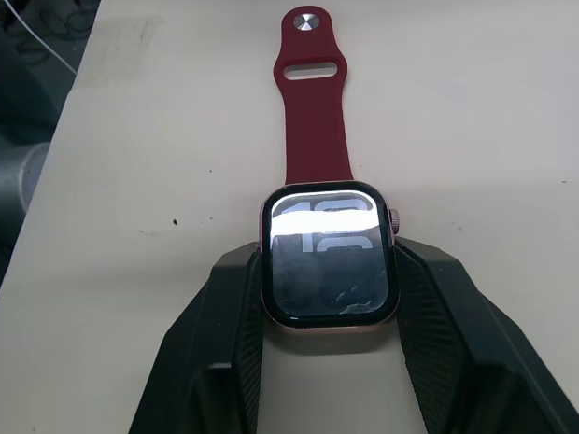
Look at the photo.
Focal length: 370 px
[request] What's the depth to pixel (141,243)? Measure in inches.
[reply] about 4.6 in
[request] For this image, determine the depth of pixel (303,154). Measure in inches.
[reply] about 4.7 in
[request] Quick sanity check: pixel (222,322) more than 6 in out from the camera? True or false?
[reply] false
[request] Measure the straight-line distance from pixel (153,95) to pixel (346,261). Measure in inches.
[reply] about 4.4 in
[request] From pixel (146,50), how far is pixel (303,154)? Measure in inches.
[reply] about 3.9 in
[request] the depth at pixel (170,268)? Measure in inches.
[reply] about 4.4 in
